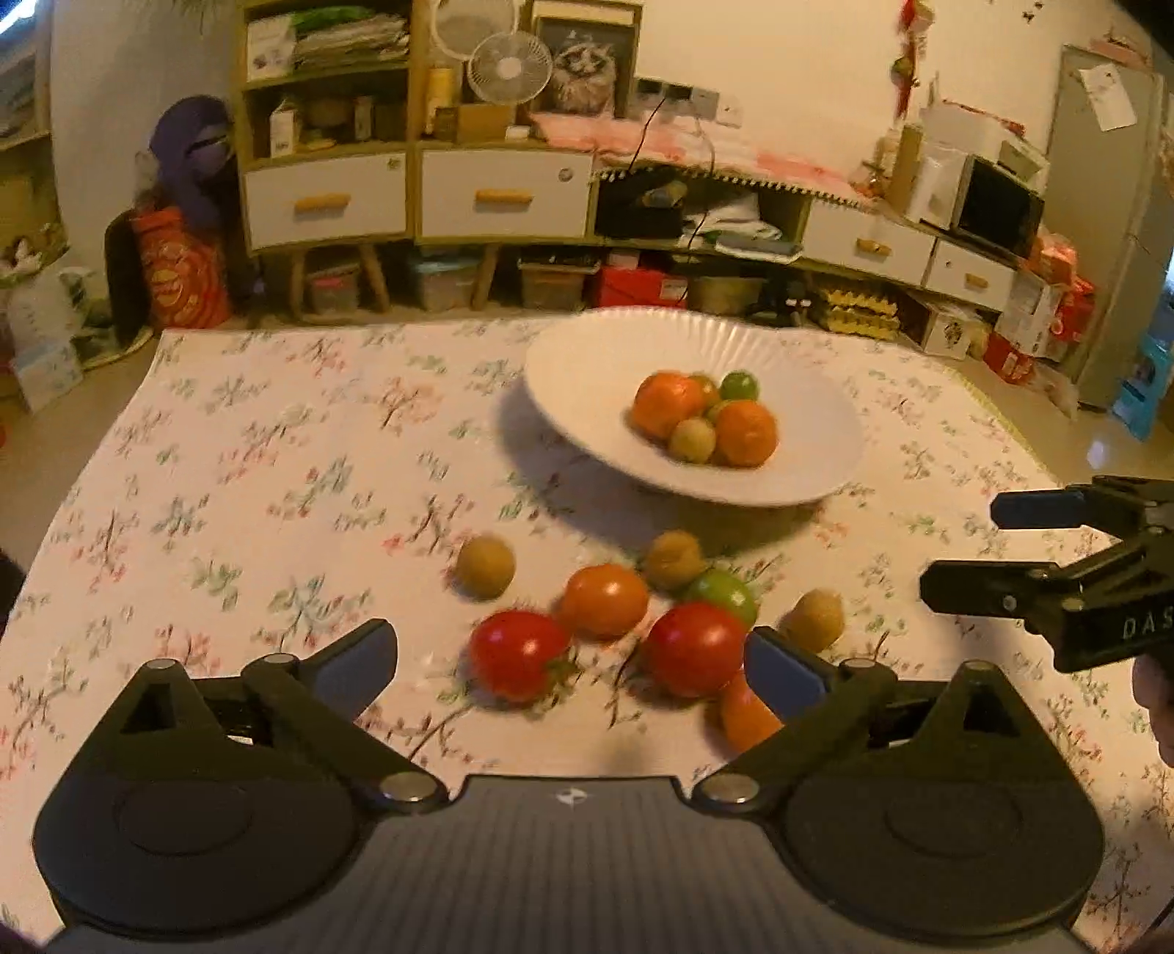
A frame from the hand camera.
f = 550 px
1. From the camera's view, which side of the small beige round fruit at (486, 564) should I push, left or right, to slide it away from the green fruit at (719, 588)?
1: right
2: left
1
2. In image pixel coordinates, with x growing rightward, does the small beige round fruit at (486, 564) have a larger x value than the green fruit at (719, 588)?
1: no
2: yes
1
